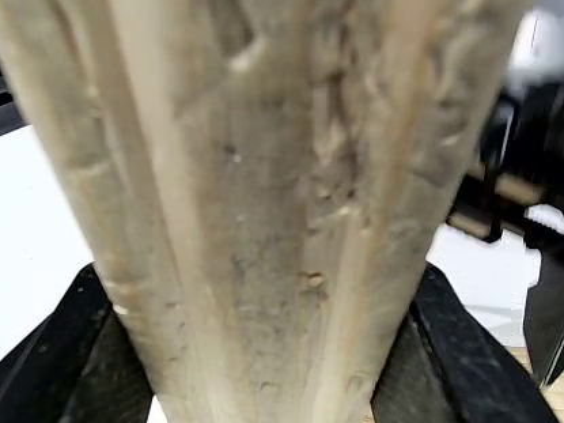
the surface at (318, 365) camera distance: 66 mm
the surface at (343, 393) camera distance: 73 mm
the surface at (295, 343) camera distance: 62 mm
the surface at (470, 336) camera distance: 61 mm
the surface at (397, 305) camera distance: 61 mm
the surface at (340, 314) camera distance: 60 mm
